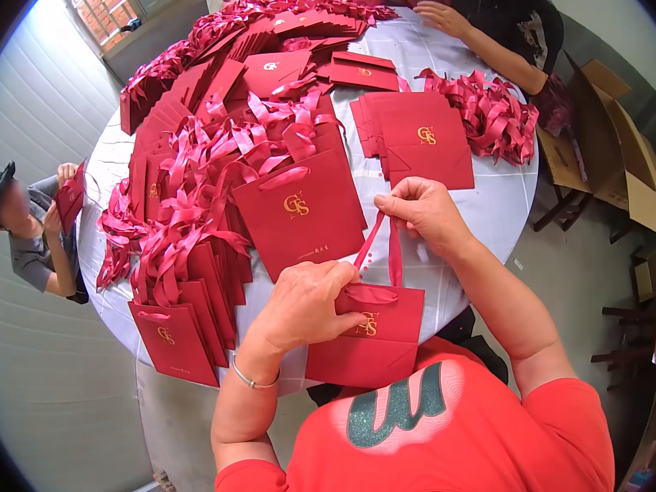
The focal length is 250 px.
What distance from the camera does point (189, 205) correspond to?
0.301 meters

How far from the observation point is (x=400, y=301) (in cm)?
30.3

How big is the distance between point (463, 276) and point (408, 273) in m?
0.077

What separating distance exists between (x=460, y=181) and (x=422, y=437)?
0.346 m

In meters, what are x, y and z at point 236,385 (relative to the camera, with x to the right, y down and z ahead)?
(-0.108, 0.162, 0.249)

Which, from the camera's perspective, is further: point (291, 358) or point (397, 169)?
point (397, 169)

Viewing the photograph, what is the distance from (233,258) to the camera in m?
0.329

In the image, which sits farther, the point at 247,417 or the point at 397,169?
the point at 397,169

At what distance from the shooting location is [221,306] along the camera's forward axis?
299mm

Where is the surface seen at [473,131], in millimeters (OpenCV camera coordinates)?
(244, -196, 345)

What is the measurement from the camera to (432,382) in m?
0.224

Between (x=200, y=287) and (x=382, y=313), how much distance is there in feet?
0.745

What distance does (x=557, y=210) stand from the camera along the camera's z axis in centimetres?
90.7

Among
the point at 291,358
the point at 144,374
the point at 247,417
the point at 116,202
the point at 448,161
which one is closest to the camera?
the point at 247,417

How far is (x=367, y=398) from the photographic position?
250 millimetres

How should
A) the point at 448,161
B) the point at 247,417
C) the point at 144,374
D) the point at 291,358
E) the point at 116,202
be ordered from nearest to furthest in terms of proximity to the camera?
the point at 247,417, the point at 291,358, the point at 448,161, the point at 116,202, the point at 144,374

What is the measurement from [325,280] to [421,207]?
0.133 meters

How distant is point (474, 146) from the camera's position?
35.0 centimetres

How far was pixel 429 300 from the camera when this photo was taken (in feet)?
1.003

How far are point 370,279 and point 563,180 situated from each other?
0.974 meters

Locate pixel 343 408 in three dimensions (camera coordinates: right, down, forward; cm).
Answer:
(1.6, 18.4, 24.4)

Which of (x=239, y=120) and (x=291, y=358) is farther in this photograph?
(x=239, y=120)

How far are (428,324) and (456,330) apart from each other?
224mm
